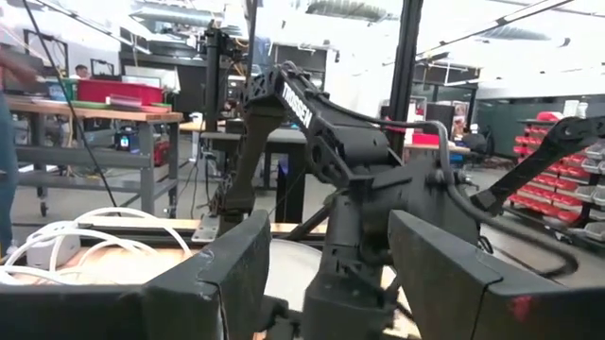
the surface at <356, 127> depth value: 0.32 meters
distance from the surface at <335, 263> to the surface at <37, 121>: 3.25 meters
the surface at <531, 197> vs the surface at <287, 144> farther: The surface at <531, 197>
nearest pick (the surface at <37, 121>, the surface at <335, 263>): The surface at <335, 263>
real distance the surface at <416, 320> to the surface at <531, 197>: 4.27 meters
